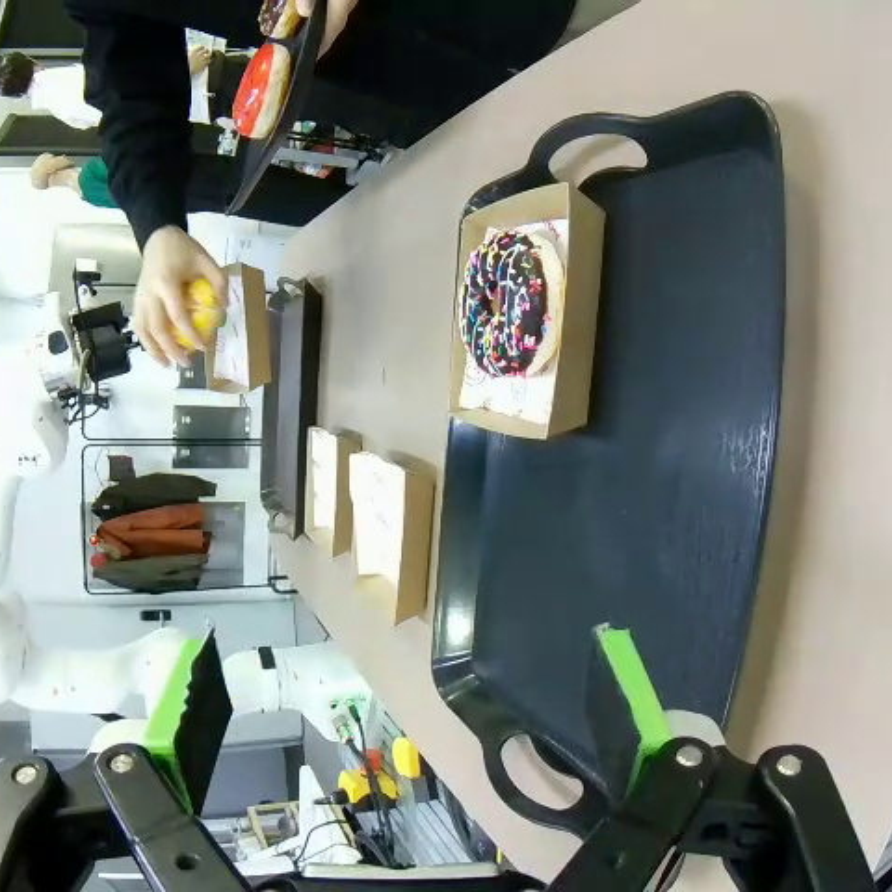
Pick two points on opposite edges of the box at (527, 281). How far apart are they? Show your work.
Actual size ~ 15.2 cm
Edges: (514, 436), (535, 190)
Size in the image = sqrt((535 - 514)**2 + (436 - 190)**2) = 247 px
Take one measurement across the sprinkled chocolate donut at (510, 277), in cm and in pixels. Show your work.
Actual size ~ 8.8 cm
Edges: (503, 375), (517, 233)
Size in the image = sqrt((517 - 503)**2 + (375 - 233)**2) = 143 px
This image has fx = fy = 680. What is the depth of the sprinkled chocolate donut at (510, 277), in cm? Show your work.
Depth = focal length * actual size / size in the image = 680 * 8.8 / 143 = 41.8 cm
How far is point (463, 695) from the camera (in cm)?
49.6
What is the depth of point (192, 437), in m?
4.238
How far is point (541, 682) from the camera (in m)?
0.425
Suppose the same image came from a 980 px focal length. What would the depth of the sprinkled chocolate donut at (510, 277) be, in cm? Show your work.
Depth = focal length * actual size / size in the image = 980 * 8.8 / 143 = 60.3 cm
